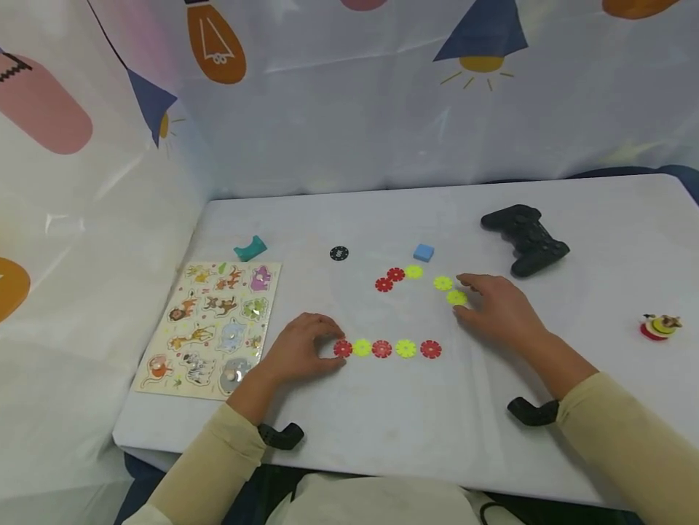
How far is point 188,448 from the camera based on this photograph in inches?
15.96

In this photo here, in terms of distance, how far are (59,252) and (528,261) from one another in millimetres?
721

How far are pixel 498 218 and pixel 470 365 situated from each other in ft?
1.007

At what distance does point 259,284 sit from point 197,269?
6.15 inches

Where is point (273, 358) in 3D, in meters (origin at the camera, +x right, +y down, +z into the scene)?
(-0.113, 0.158, 0.483)

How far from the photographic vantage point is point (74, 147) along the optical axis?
0.417 metres

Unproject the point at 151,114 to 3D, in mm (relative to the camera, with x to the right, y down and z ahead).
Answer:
(-337, -279, 539)

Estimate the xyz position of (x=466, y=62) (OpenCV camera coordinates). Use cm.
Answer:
(18.1, -34.8, 54.4)

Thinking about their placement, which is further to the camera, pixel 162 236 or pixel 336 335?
pixel 162 236

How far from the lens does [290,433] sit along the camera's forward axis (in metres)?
0.455

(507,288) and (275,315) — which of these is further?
(275,315)

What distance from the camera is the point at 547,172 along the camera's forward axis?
730 millimetres

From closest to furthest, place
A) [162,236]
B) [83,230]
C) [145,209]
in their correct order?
[83,230], [145,209], [162,236]

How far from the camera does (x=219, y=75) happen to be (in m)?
0.555

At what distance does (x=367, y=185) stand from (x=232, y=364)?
50.9 centimetres

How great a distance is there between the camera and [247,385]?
18.17 inches

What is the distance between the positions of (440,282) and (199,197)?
0.597 meters

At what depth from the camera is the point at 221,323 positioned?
614 millimetres

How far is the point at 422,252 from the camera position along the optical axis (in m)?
0.651

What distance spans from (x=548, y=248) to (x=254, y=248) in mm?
540

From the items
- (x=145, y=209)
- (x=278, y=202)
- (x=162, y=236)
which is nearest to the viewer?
(x=145, y=209)

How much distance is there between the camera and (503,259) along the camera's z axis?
2.070 ft

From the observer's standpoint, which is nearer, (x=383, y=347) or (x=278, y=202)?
(x=383, y=347)
